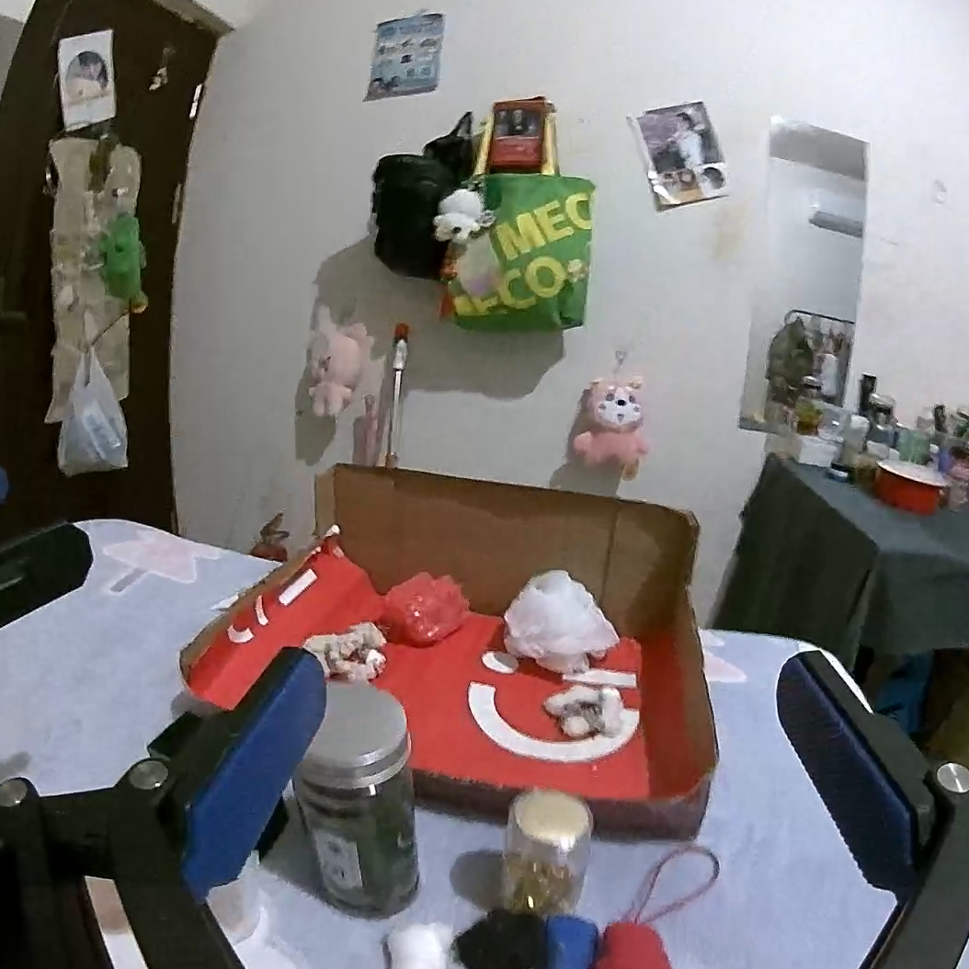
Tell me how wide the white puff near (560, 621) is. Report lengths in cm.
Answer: ~8.6 centimetres.
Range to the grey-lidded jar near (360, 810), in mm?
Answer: ~205 millimetres.
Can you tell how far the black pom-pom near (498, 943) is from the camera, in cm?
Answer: ~20.7 centimetres.
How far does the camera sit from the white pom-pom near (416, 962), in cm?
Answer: ~19.5 centimetres.
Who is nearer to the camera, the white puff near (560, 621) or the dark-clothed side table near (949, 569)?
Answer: The white puff.
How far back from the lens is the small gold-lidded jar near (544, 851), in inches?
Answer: ~8.8 inches.
